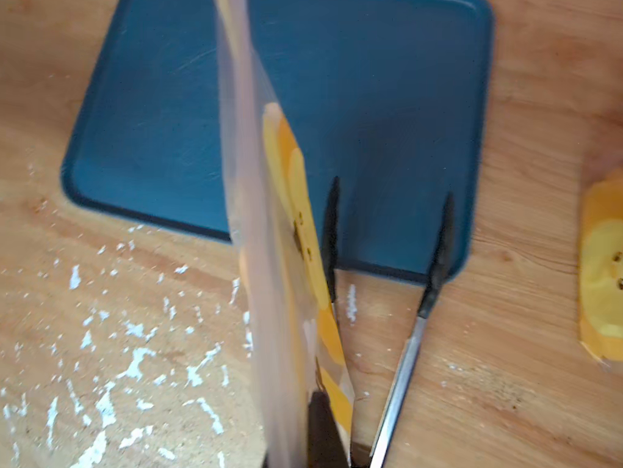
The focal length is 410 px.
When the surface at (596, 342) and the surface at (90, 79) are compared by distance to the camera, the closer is the surface at (596, 342).
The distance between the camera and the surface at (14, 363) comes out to 0.376 m.
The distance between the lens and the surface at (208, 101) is 0.392 m.
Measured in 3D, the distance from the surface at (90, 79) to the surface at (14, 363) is 0.261 m.
